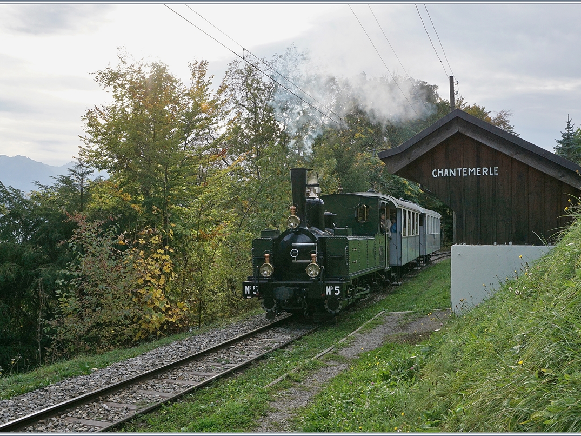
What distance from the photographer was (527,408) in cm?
337

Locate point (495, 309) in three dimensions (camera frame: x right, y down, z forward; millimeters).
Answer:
(2831, 1258, 6290)

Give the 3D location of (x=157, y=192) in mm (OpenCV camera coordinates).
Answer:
(-3744, -724, 13068)

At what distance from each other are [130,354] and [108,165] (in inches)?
291

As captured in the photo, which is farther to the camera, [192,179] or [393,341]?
[192,179]

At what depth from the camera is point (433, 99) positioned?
42953mm

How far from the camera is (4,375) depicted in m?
9.87

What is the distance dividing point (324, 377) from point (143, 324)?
17.8 feet

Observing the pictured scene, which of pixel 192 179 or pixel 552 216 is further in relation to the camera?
pixel 192 179

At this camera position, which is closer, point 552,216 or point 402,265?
point 552,216

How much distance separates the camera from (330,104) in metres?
30.3

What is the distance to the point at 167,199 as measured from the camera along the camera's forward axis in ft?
42.5

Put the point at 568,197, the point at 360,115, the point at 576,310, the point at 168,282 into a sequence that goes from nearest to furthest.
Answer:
the point at 576,310 < the point at 568,197 < the point at 168,282 < the point at 360,115

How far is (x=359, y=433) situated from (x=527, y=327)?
6.14ft

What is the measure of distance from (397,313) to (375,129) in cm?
2701

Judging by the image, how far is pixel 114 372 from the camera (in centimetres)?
722

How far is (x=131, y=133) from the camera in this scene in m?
13.1

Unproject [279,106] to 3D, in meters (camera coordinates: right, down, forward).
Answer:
(-0.62, -6.19, 25.52)

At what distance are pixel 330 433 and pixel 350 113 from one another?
111ft

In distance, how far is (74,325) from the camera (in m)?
10.2

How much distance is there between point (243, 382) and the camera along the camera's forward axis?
22.2 ft

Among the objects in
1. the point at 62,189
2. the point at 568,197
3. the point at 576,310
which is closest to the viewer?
the point at 576,310

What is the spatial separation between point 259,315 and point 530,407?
9374 millimetres
